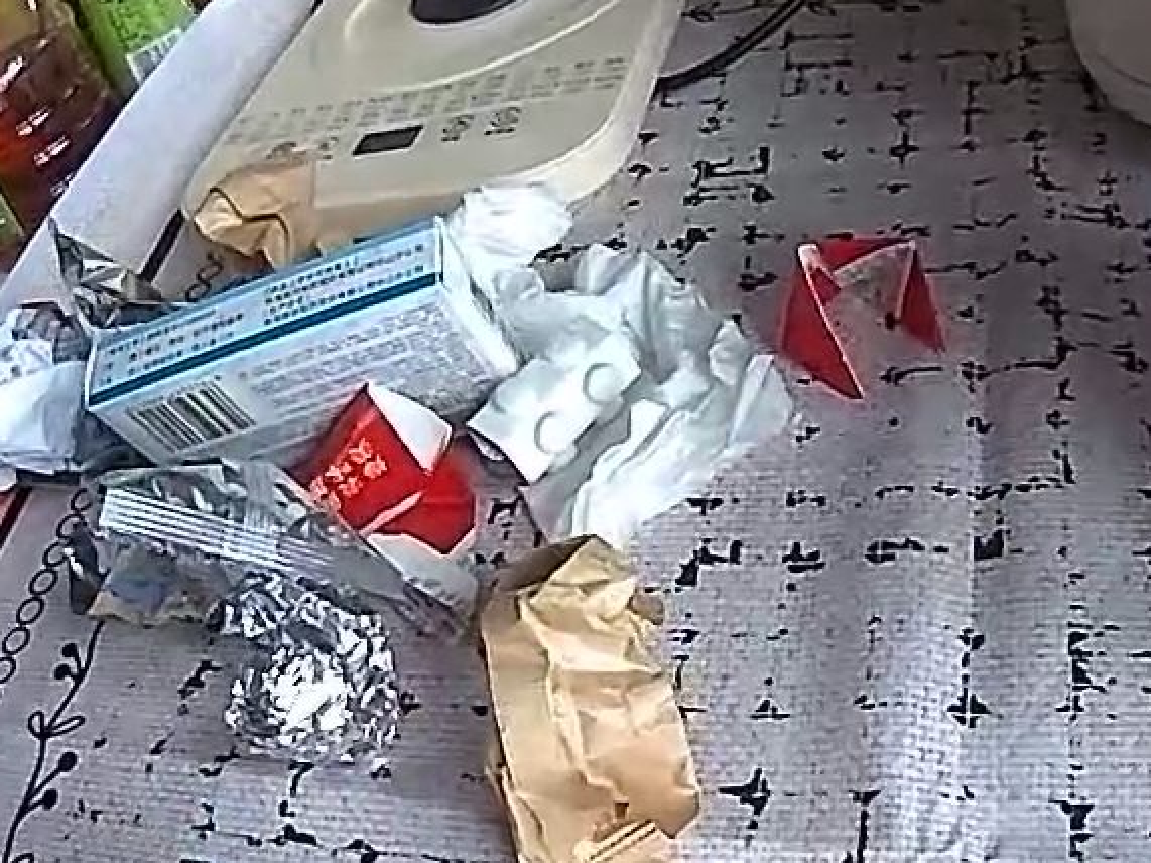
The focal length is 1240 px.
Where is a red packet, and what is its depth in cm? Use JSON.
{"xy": [384, 470], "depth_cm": 30.7}
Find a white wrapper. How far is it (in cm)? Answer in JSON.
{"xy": [635, 386], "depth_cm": 31.8}
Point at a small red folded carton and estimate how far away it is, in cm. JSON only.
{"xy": [825, 319], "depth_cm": 30.9}
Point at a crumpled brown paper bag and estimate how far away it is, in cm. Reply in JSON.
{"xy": [599, 743], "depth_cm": 22.5}
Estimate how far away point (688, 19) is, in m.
0.469
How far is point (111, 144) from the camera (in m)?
0.438
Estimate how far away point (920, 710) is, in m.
0.254
